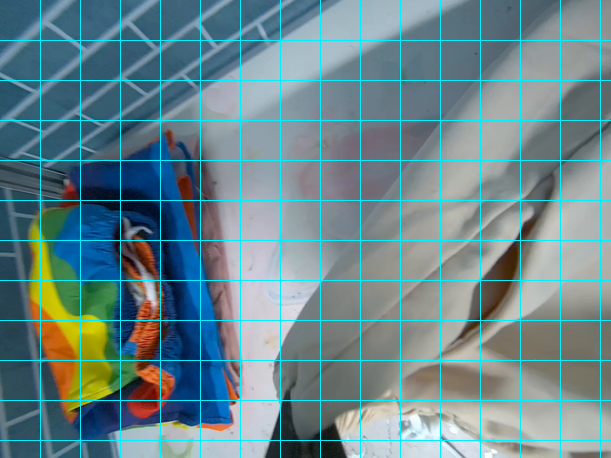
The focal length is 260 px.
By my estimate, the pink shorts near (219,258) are 331 millimetres from the camera.
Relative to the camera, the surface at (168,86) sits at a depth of 388 millimetres.
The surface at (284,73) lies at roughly 336 millimetres from the camera.
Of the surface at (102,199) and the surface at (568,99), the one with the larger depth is the surface at (102,199).
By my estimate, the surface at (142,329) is 258 millimetres from the camera.
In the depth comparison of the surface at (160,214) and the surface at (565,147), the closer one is the surface at (565,147).
